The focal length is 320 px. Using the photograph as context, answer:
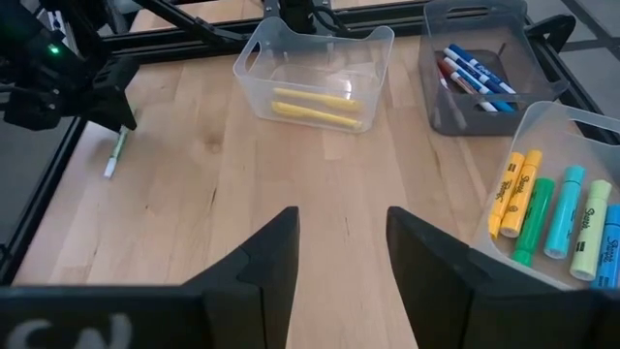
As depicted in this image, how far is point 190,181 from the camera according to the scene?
1.370 ft

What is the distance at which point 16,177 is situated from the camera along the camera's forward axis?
441 millimetres

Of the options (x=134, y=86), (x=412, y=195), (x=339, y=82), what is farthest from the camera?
(x=134, y=86)

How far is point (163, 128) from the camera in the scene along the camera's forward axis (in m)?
0.476

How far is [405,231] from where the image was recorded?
8.8 cm

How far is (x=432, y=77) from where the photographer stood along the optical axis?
1.386 feet

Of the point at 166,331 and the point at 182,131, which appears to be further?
the point at 182,131

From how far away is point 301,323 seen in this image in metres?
0.312

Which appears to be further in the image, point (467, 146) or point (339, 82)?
point (339, 82)

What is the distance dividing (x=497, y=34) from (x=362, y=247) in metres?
0.406

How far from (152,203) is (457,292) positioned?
41.3 centimetres

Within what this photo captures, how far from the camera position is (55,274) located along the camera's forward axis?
36.3cm

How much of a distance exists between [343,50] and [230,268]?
1.720ft

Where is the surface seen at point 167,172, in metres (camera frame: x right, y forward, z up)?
(-0.195, 0.430, 0.001)

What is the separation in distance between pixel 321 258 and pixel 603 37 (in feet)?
7.314

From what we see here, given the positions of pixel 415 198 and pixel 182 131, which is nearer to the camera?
pixel 415 198

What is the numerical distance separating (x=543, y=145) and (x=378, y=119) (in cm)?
20.5

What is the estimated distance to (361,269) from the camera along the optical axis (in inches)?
13.19

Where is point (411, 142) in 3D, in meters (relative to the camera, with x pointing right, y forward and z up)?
(0.135, 0.422, 0.042)

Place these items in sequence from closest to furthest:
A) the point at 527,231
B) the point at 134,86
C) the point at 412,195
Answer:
the point at 527,231 < the point at 412,195 < the point at 134,86

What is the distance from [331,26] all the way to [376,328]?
1.519 ft

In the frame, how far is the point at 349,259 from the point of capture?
0.343 metres

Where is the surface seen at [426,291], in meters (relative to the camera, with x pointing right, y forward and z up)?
(0.028, 0.077, -0.029)
